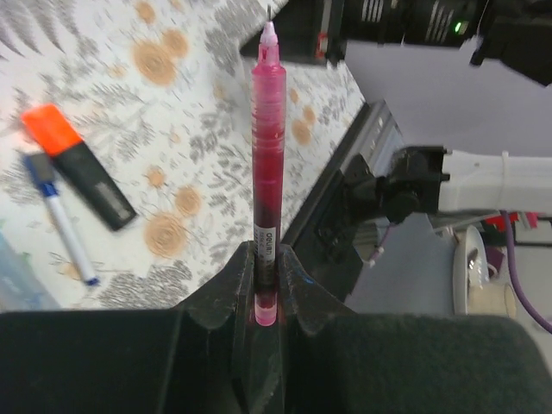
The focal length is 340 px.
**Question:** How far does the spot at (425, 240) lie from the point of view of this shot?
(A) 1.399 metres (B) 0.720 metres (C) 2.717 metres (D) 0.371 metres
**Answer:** (B) 0.720 metres

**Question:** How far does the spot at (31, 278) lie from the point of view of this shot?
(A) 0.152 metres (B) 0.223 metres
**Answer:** (B) 0.223 metres

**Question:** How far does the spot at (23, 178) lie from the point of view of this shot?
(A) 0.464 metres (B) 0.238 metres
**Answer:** (B) 0.238 metres

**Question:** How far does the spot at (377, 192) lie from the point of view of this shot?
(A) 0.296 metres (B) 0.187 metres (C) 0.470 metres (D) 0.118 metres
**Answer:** (C) 0.470 metres

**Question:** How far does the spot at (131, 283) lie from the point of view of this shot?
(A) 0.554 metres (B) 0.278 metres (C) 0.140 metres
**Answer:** (B) 0.278 metres

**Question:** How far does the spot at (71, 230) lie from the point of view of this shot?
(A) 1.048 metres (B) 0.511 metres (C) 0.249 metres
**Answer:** (C) 0.249 metres

